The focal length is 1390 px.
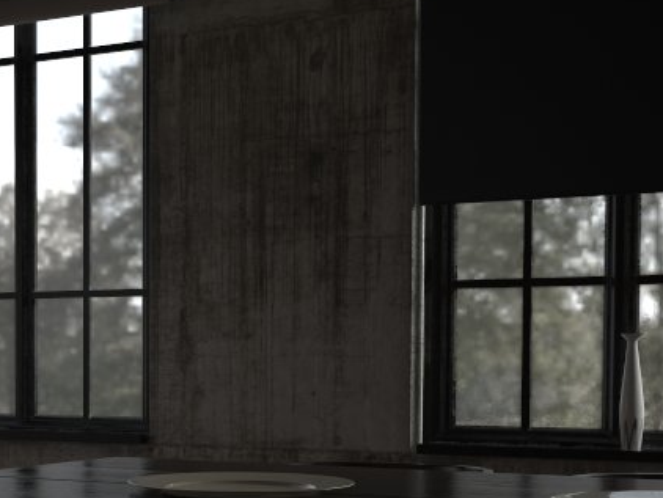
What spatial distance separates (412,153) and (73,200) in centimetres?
159

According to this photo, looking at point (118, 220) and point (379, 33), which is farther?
point (118, 220)

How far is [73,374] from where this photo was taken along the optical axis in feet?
19.6

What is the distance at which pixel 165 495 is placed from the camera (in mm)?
3075

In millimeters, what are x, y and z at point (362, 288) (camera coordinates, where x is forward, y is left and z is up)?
(5356, -114, -151)

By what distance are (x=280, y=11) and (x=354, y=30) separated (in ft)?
1.07

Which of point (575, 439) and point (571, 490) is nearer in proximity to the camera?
point (571, 490)

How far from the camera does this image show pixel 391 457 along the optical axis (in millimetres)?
5252

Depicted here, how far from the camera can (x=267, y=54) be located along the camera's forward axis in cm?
559

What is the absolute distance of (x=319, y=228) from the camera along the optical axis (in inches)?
214

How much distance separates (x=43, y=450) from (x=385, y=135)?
6.53 ft

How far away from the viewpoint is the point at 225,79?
566cm

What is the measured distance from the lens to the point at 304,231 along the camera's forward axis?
5468 millimetres

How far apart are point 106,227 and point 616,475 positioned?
8.90 ft

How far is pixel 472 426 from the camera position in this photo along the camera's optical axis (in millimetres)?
5248

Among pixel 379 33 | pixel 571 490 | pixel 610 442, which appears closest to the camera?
pixel 571 490

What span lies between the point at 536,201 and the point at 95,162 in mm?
1925

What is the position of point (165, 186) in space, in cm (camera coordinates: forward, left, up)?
(573, 68, 26)

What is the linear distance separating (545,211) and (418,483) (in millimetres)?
1944

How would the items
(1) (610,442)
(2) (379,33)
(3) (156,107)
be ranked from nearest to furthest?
(1) (610,442), (2) (379,33), (3) (156,107)

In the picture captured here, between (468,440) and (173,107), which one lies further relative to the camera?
(173,107)

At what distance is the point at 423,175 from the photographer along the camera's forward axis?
17.4 feet

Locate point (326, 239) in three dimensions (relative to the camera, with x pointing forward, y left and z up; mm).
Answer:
(5430, 24, 34)
